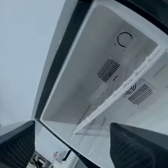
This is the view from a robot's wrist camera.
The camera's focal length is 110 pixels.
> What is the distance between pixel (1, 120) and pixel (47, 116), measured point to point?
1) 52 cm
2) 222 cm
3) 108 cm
2
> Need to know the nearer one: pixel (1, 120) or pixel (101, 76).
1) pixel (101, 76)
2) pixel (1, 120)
1
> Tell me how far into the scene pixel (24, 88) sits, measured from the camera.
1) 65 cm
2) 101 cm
2
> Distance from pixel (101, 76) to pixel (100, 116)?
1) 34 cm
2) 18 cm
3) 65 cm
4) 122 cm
2
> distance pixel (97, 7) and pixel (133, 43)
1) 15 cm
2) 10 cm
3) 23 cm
3
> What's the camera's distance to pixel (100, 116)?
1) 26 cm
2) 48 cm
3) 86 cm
2
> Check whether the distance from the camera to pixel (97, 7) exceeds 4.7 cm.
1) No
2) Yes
2
